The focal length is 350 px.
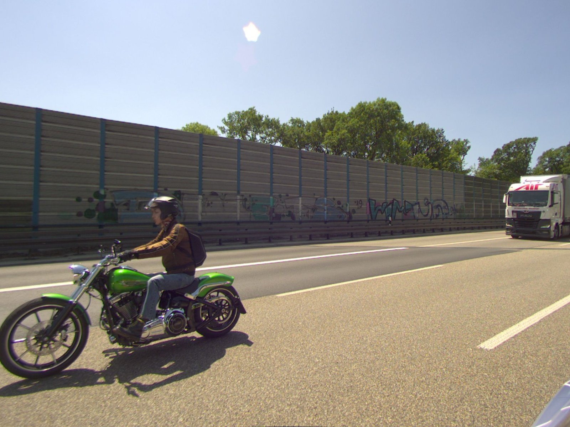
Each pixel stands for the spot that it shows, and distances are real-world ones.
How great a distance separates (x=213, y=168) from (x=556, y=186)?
19960mm

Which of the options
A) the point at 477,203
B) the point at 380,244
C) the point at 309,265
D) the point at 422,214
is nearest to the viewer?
the point at 309,265

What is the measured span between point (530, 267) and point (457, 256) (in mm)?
2544

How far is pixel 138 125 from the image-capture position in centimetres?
1444

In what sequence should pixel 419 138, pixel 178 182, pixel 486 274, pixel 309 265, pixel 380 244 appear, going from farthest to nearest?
pixel 419 138 > pixel 380 244 > pixel 178 182 > pixel 309 265 > pixel 486 274

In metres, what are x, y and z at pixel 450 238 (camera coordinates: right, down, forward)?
(10.01, 1.45, 21.20)

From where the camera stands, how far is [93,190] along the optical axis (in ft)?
43.9

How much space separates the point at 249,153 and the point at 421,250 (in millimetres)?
9235

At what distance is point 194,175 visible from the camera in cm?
1592

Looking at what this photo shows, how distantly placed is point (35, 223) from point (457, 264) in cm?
1374

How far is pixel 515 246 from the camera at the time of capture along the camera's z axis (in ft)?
54.4

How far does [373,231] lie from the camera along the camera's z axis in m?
23.6

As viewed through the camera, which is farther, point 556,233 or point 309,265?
point 556,233

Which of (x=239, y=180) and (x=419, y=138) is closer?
(x=239, y=180)

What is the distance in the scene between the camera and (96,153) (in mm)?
13472

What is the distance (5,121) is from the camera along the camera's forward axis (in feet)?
38.7

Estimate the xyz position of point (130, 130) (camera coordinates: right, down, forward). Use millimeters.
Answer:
(-6165, -3206, 14271)

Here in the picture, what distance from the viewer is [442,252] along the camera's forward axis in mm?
13445

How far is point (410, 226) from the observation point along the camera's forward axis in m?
23.9

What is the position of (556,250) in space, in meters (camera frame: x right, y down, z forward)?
(11.28, 1.47, 14.47)

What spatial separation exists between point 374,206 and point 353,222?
3874 millimetres

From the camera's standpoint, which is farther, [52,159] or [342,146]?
[342,146]

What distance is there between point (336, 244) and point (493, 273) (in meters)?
8.55
